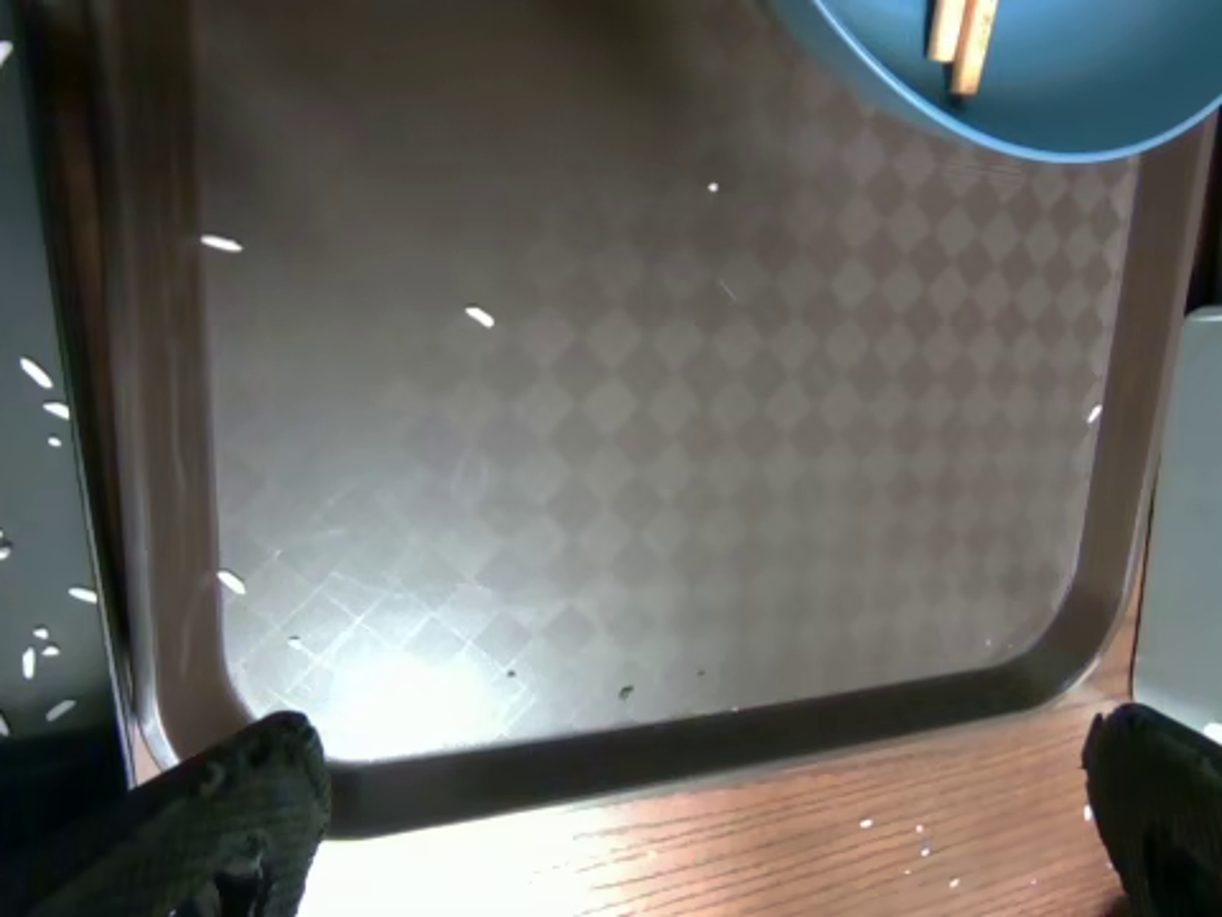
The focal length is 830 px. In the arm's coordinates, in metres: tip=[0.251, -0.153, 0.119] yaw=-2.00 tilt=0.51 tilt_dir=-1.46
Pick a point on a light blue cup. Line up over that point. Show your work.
Light blue cup: at (1111, 72)
Going straight down, the gripper lands at: (482, 501)
Gap right in the image ~ 0.174 m
Gap up in the image ~ 0.113 m
Image right, in the arm's axes = (cos(yaw), sin(yaw)) = (cos(-2.00), sin(-2.00)) = (-0.416, -0.909)
Image up, in the arm's axes = (-sin(yaw), cos(yaw)) = (0.909, -0.416)
Move = gap right * image right + gap up * image up = 0.174 * (-0.416, -0.909) + 0.113 * (0.909, -0.416) = (0.030, -0.205) m
Target = tip + move = (0.251, -0.153) + (0.030, -0.205) = (0.281, -0.358) m
Distance to move = sqrt(0.030**2 + (-0.205)**2) = 0.207 m
Lined up before the move (within 0.02 m)? 0.207 >= 0.02, so no
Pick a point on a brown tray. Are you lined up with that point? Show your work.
Brown tray: at (691, 526)
Going straight down, the gripper lands at: (482, 501)
Gap right in the image ~ 0.057 m
Gap up in the image ~ -0.012 m
Image right, in the arm's axes = (cos(yaw), sin(yaw)) = (cos(-2.00), sin(-2.00)) = (-0.416, -0.909)
Image up, in the arm's axes = (-sin(yaw), cos(yaw)) = (0.909, -0.416)
Move = gap right * image right + gap up * image up = 0.057 * (-0.416, -0.909) + (-0.012) * (0.909, -0.416) = (-0.035, -0.047) m
Target = tip + move = (0.251, -0.153) + (-0.035, -0.047) = (0.216, -0.200) m
Distance to move = sqrt((-0.035)**2 + (-0.047)**2) = 0.059 m
Lined up (within 0.02 m)? 0.059 >= 0.02, so no
